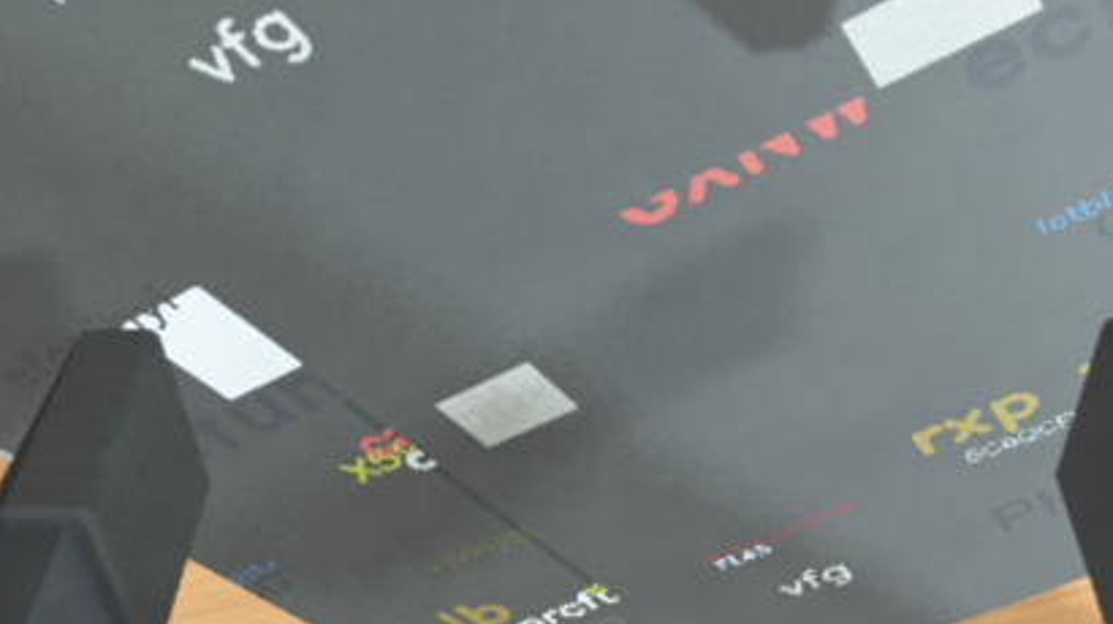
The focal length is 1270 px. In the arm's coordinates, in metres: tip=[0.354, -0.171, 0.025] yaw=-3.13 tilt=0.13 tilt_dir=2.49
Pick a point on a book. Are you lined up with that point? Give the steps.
Book: pixel (593, 23)
Going straight down, the gripper lands at: (598, 182)
Offset right in the image: about 0.000 m
Offset up in the image: about 0.019 m
Image right, in the arm's axes = (cos(yaw), sin(yaw)) = (cos(-3.13), sin(-3.13)) = (-1.000, -0.012)
Image up, in the arm's axes = (-sin(yaw), cos(yaw)) = (0.012, -1.000)
Move = offset right * image right + offset up * image up = 0.000 * (-1.000, -0.012) + 0.019 * (0.012, -1.000) = (0.000, -0.019) m
New position = tip + move = (0.354, -0.171) + (0.000, -0.019) = (0.354, -0.190) m
Distance to move = sqrt(0.000^2 + (-0.019)^2) = 0.019 m
Lined up (within 0.02 m)? 0.019 < 0.02, so yes
